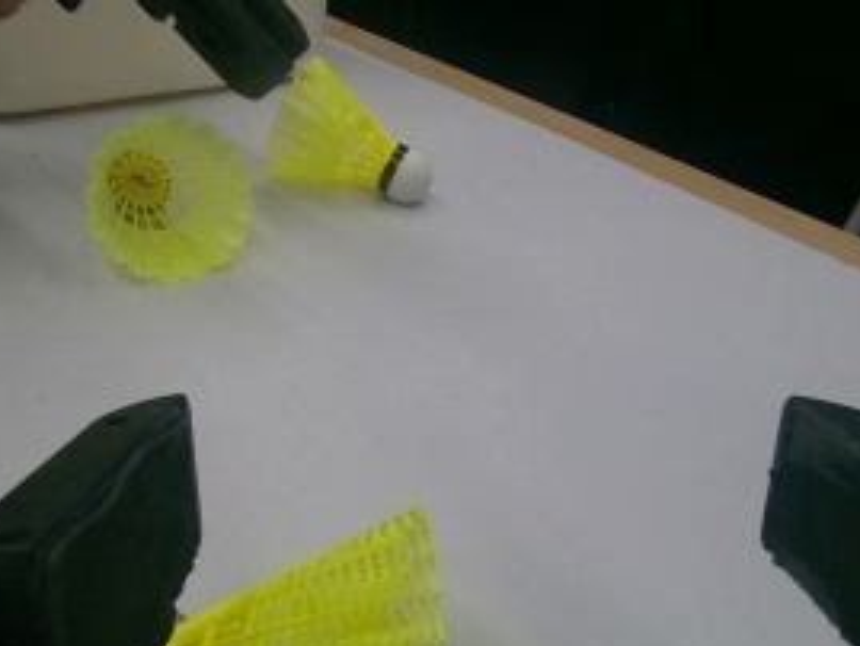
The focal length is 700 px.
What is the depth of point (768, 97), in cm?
146.6
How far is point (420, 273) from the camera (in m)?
0.315
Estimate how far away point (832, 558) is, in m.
0.082
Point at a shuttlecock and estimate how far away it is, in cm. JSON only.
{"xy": [171, 196], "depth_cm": 28.5}
